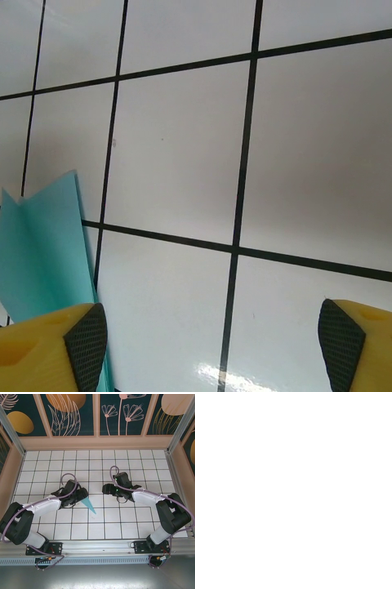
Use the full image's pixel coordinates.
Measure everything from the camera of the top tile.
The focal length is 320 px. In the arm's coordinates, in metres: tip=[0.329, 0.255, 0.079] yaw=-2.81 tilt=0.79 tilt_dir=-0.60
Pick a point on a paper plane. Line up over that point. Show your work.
Paper plane: at (43, 254)
Where the gripper would land: (286, 290)
Gap right in the picture ≈ -0.187 m
Gap up in the picture ≈ 0.018 m
Picture right, in the arm's axes = (cos(yaw), sin(yaw)) = (cos(-2.81), sin(-2.81)) = (-0.946, -0.326)
Picture up, in the arm's axes = (-sin(yaw), cos(yaw)) = (0.326, -0.946)
Move = gap right × picture right + gap up × picture up = -0.187 × (-0.946, -0.326) + 0.018 × (0.326, -0.946) = (0.183, 0.044) m
Goal = tip + move = (0.329, 0.255) + (0.183, 0.044) = (0.512, 0.299) m
Distance to move = √(0.183² + 0.044²) = 0.188 m
Lined up before the move (within 0.02 m)? 0.188 ≥ 0.02, so no
